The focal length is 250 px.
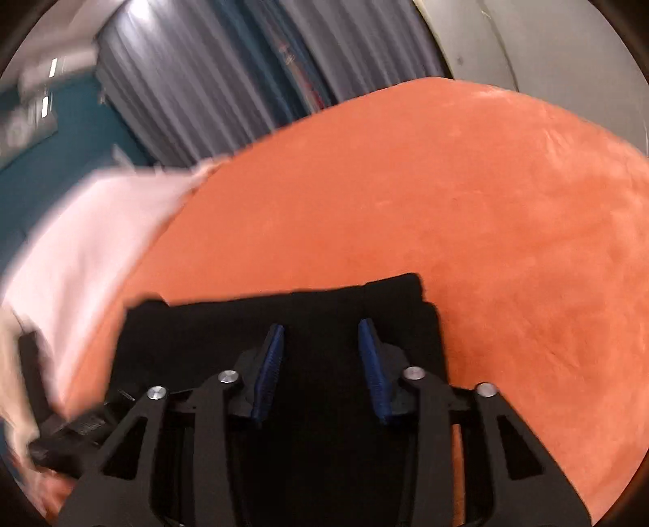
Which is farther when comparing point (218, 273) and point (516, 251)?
point (218, 273)

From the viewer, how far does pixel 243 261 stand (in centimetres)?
33.4

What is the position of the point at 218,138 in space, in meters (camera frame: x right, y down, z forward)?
(-0.782, -0.930, 1.569)

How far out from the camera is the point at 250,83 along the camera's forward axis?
1.280 m

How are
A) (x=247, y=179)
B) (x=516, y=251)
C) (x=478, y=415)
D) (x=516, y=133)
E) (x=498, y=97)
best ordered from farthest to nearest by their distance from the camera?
(x=247, y=179) → (x=498, y=97) → (x=516, y=133) → (x=516, y=251) → (x=478, y=415)

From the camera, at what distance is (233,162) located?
1.059 meters

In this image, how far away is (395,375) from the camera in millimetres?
78

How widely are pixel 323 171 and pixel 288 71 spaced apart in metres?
1.322

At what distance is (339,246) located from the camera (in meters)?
0.256

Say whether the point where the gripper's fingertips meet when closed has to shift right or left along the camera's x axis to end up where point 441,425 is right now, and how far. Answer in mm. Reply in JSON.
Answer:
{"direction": "right", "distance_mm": 30}

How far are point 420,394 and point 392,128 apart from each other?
52.0cm

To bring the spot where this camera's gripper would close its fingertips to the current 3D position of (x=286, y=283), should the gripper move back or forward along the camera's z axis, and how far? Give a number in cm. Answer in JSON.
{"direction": "forward", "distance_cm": 12.3}

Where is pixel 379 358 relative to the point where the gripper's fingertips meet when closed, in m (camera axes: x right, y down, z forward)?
(0.020, -0.001, -0.041)

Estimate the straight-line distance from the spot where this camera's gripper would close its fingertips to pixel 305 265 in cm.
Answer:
13.7

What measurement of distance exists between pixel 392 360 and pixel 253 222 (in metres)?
0.372

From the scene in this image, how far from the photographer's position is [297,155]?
60.2 centimetres

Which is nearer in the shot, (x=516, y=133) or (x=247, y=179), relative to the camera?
(x=516, y=133)

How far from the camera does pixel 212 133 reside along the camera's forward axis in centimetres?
154.2

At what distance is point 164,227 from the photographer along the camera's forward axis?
803 millimetres

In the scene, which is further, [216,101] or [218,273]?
[216,101]

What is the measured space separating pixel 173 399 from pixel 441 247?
0.675 feet

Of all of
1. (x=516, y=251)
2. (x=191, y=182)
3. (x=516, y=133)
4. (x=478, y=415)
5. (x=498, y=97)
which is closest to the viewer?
(x=478, y=415)

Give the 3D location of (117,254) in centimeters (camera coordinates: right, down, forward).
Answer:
(-67.2, -3.0, 60.7)

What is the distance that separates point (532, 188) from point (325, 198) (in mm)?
271

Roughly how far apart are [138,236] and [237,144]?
1194 mm

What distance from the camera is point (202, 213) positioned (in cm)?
66.0

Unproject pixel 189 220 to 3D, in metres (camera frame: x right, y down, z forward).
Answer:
(-0.414, -0.132, 0.683)
